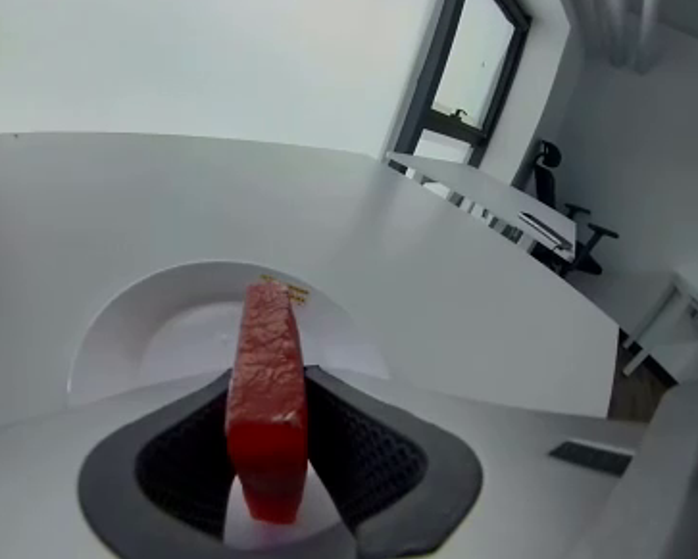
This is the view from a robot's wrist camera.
<question>camera-to-pixel column 127, row 73 minus camera-to-pixel column 93, row 219, in centimetres? Just the number.</question>
<answer>26.5</answer>
<question>camera-to-pixel column 489, row 79 minus camera-to-pixel column 224, row 181, in centimetres? Just the number.</question>
<answer>113.4</answer>
<question>How much distance separates the camera from pixel column 325, row 72, in centimetres? Just the number.</question>
<answer>82.5</answer>
<question>Tell me: pixel column 441, row 244 or pixel column 512, row 314, which is nearer the camera?</question>
<answer>pixel column 512, row 314</answer>
<question>Work out how far pixel column 127, row 73 is from pixel column 325, row 72. Answer in centimetres. Just the number.</question>
<answer>63.2</answer>
